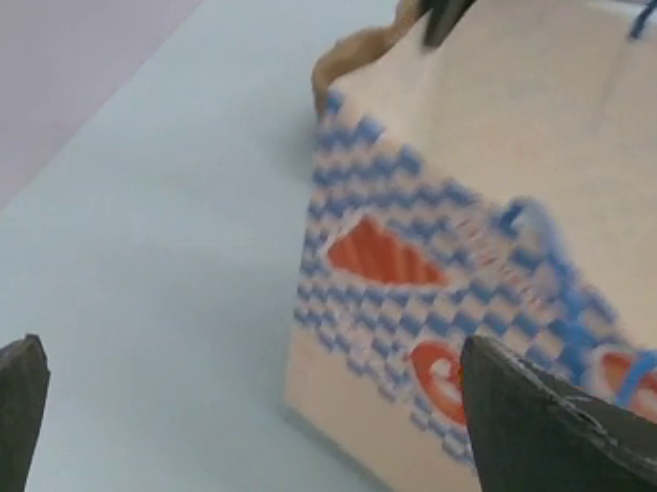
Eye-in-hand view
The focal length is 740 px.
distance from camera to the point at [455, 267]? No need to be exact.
33 cm
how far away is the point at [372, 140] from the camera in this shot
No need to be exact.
32 cm
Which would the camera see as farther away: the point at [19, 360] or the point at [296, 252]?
The point at [296, 252]
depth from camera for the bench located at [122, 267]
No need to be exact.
66 cm
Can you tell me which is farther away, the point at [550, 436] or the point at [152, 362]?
The point at [152, 362]
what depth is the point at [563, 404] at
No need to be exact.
11 cm
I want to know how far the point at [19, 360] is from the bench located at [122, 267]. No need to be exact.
55 cm
